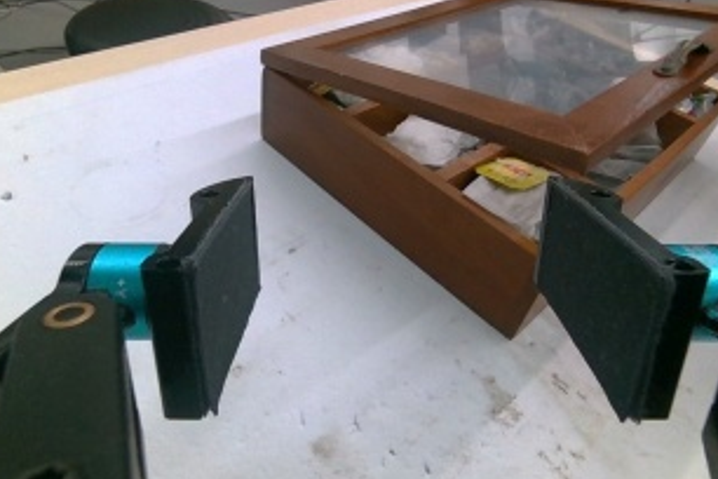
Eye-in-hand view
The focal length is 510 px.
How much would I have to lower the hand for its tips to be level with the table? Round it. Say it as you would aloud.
twelve centimetres
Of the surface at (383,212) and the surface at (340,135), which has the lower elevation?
the surface at (383,212)
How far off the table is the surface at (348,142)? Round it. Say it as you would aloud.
four centimetres
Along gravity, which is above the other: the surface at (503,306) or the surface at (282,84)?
the surface at (282,84)
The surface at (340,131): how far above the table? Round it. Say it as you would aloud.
five centimetres
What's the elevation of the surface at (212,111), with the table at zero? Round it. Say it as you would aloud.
zero centimetres
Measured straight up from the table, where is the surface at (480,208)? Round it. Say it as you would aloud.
five centimetres
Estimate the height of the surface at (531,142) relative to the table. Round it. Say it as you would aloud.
nine centimetres
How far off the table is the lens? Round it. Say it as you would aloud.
nineteen centimetres
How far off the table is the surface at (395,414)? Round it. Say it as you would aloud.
zero centimetres
